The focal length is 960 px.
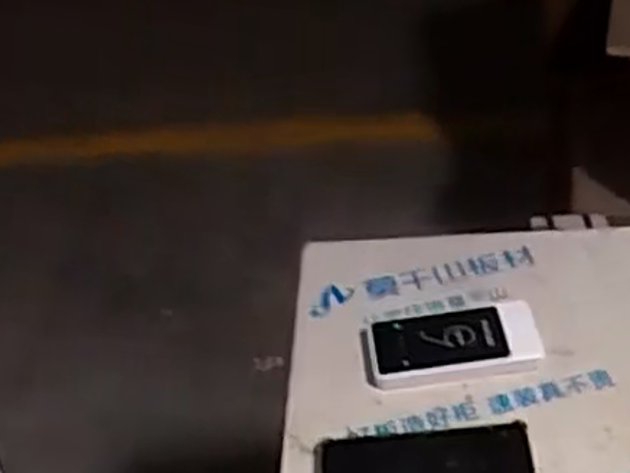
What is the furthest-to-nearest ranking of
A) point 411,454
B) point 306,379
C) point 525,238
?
point 525,238 → point 306,379 → point 411,454

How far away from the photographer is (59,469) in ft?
4.33

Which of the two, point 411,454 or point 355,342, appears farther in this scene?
point 355,342

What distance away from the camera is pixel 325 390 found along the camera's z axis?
811 millimetres

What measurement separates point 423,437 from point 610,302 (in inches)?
8.65

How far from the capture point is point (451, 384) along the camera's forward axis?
78.0 cm

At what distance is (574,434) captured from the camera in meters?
0.73

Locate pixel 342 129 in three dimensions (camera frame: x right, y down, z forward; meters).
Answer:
(0.059, -0.228, 2.046)

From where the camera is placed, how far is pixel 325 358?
33.08 inches

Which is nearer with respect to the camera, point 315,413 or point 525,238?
point 315,413

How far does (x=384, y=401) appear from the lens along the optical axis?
2.583ft

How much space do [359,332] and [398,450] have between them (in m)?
0.14

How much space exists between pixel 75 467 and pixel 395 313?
2.168ft

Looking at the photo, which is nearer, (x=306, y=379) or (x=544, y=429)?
(x=544, y=429)

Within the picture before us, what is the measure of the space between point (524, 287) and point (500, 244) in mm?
69

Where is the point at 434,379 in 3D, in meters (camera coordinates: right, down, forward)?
(0.098, 0.118, 0.781)

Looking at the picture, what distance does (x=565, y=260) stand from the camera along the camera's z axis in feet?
2.90

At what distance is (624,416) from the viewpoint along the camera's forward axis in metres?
0.73

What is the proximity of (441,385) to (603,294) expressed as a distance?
0.18 m

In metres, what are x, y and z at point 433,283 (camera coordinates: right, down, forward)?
(0.108, 0.043, 0.873)

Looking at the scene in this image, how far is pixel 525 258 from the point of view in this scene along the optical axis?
883 millimetres

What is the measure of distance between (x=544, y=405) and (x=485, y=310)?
10.5 cm

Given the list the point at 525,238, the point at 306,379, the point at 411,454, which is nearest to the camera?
the point at 411,454
